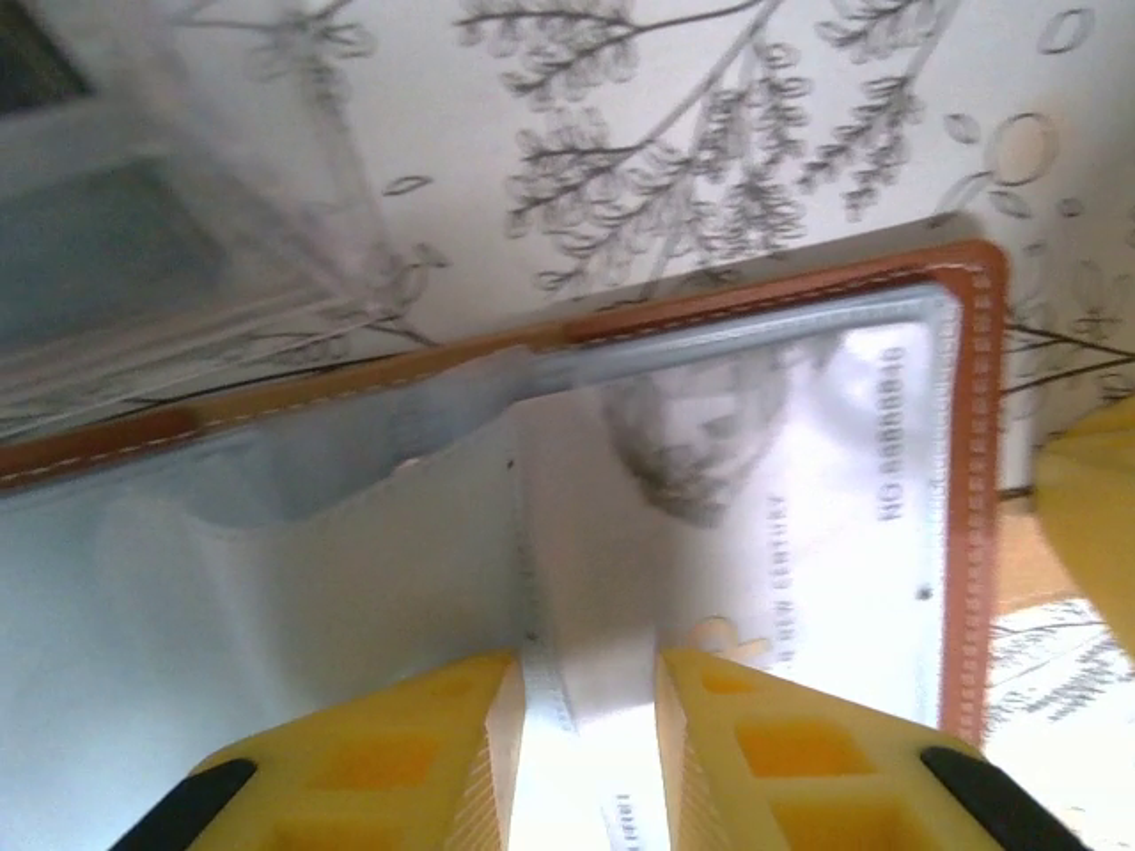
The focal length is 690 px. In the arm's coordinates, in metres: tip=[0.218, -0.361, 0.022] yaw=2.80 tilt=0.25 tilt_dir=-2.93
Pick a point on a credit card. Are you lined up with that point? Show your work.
Credit card: at (594, 711)
Spot straight below the gripper: (583, 668)
Gap right in the picture ≈ 0.002 m
Gap up in the picture ≈ -0.008 m
Picture right, in the arm's axes = (cos(yaw), sin(yaw)) = (cos(2.80), sin(2.80)) = (-0.942, 0.335)
Picture up, in the arm's axes = (-sin(yaw), cos(yaw)) = (-0.335, -0.942)
Move = gap right × picture right + gap up × picture up = 0.002 × (-0.942, 0.335) + (-0.008) × (-0.335, -0.942) = (0.001, 0.008) m
Goal = tip + move = (0.218, -0.361) + (0.001, 0.008) = (0.219, -0.353) m
Length of the move = √(0.001² + 0.008²) = 0.008 m
Lined up (within 0.02 m)? 0.008 < 0.02, so yes
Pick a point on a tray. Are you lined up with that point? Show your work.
Tray: at (180, 266)
Spot straight below the gripper: (583, 668)
Gap right in the picture ≈ -0.044 m
Gap up in the picture ≈ 0.057 m
Picture right, in the arm's axes = (cos(yaw), sin(yaw)) = (cos(2.80), sin(2.80)) = (-0.942, 0.335)
Picture up, in the arm's axes = (-sin(yaw), cos(yaw)) = (-0.335, -0.942)
Move = gap right × picture right + gap up × picture up = -0.044 × (-0.942, 0.335) + 0.057 × (-0.335, -0.942) = (0.022, -0.068) m
Goal = tip + move = (0.218, -0.361) + (0.022, -0.068) = (0.240, -0.429) m
Length of the move = √(0.022² + (-0.068)²) = 0.071 m
Lined up (within 0.02 m)? 0.071 ≥ 0.02, so no
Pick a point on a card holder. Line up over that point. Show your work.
Card holder: at (967, 428)
Spot straight below the gripper: (583, 668)
Gap right in the picture ≈ 0.055 m
Gap up in the picture ≈ 0.031 m
Picture right, in the arm's axes = (cos(yaw), sin(yaw)) = (cos(2.80), sin(2.80)) = (-0.942, 0.335)
Picture up, in the arm's axes = (-sin(yaw), cos(yaw)) = (-0.335, -0.942)
Move = gap right × picture right + gap up × picture up = 0.055 × (-0.942, 0.335) + 0.031 × (-0.335, -0.942) = (-0.062, -0.011) m
Goal = tip + move = (0.218, -0.361) + (-0.062, -0.011) = (0.156, -0.372) m
Length of the move = √((-0.062)² + (-0.011)²) = 0.063 m
Lined up before the move (within 0.02 m)? 0.063 ≥ 0.02, so no
